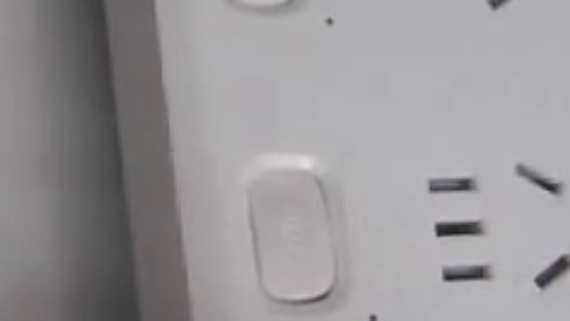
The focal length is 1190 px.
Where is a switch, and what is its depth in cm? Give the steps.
Location: (291, 232)
Edge pixels: (286, 170), (299, 302)
Apparent size = sqrt((299 - 286)**2 + (302 - 170)**2) = 133 px
True size ~ 1.8 cm
Distance = focal length * true size / apparent size = 1190 * 1.8 / 133 = 16.1 cm
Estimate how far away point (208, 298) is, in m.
0.154
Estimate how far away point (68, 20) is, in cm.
19.0
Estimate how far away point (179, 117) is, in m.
0.159
